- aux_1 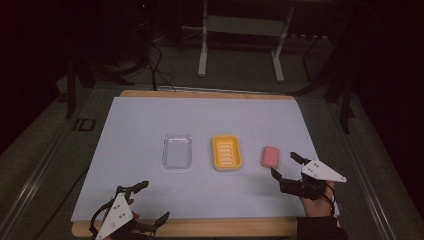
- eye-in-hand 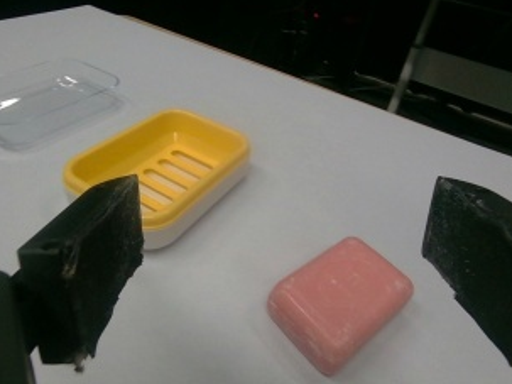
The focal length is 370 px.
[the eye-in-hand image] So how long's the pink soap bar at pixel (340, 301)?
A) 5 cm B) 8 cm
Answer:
B) 8 cm
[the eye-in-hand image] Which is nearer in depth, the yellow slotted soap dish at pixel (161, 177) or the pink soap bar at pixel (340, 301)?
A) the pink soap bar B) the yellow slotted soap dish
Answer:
A) the pink soap bar
